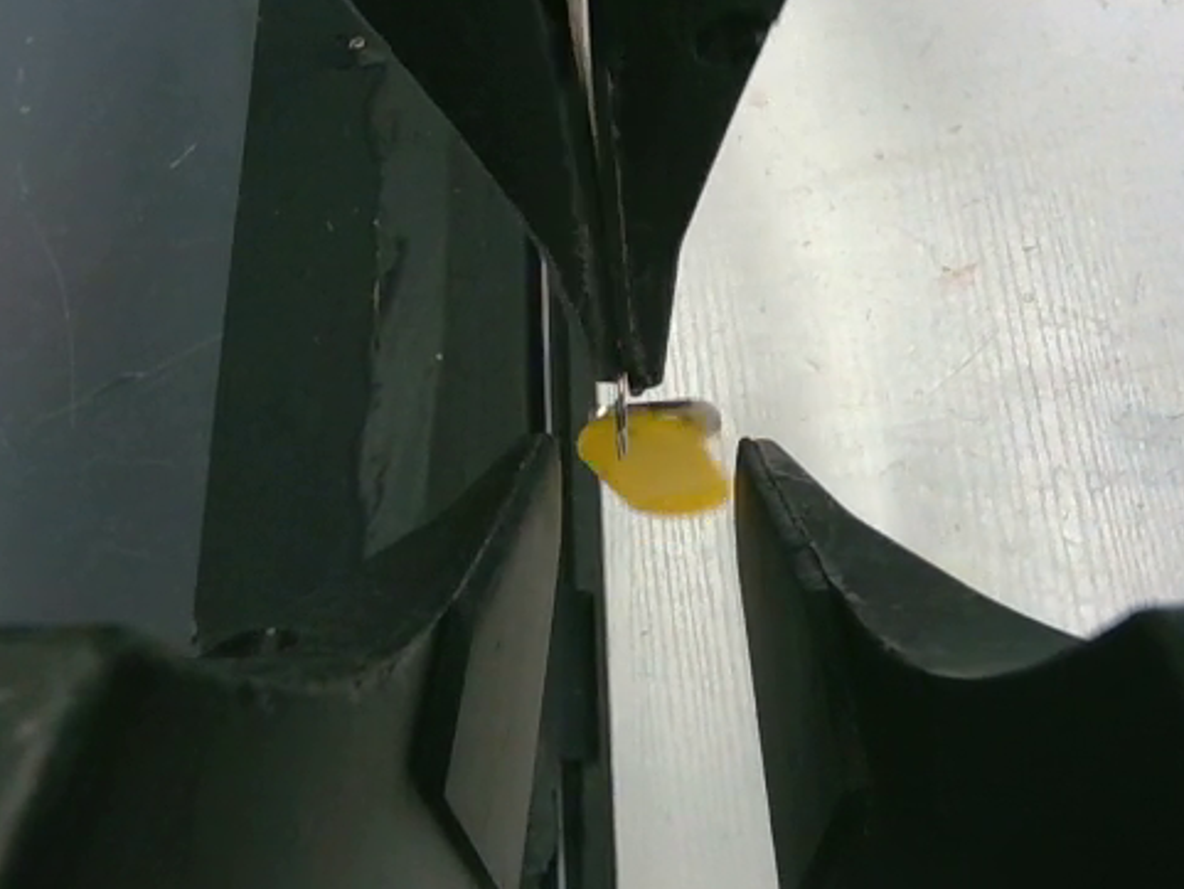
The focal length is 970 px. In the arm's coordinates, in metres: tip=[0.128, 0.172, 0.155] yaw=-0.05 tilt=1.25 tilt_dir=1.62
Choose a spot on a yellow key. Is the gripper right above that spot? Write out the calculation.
Yellow key: at (670, 471)
Going straight down, the gripper lands at: (793, 588)
Offset right in the picture ≈ -0.003 m
Offset up in the picture ≈ 0.006 m
Picture right, in the arm's axes = (cos(yaw), sin(yaw)) = (cos(-0.05), sin(-0.05)) = (0.999, -0.050)
Picture up, in the arm's axes = (-sin(yaw), cos(yaw)) = (0.050, 0.999)
Move = offset right × picture right + offset up × picture up = -0.003 × (0.999, -0.050) + 0.006 × (0.050, 0.999) = (-0.003, 0.006) m
Target = tip + move = (0.128, 0.172) + (-0.003, 0.006) = (0.125, 0.178) m
Distance to move = √((-0.003)² + 0.006²) = 0.007 m
Lined up (within 0.02 m)? 0.007 < 0.02, so yes
